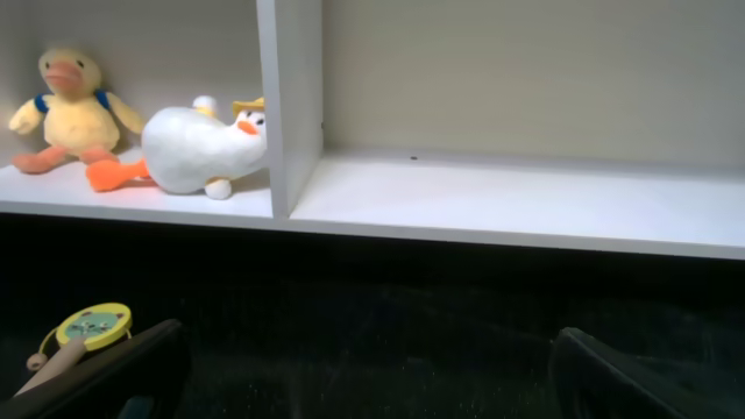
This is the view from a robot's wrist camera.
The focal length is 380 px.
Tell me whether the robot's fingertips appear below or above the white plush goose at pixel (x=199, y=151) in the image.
Below.
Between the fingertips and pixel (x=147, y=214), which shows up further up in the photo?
Pixel (x=147, y=214).
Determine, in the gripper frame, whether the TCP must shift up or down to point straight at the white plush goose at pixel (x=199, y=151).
Down.
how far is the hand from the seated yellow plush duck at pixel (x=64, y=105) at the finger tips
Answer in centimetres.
Approximately 43.6 centimetres.
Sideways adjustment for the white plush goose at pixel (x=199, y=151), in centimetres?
Left by 14.4 centimetres.
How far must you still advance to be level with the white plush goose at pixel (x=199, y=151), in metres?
Approximately 0.221 metres.
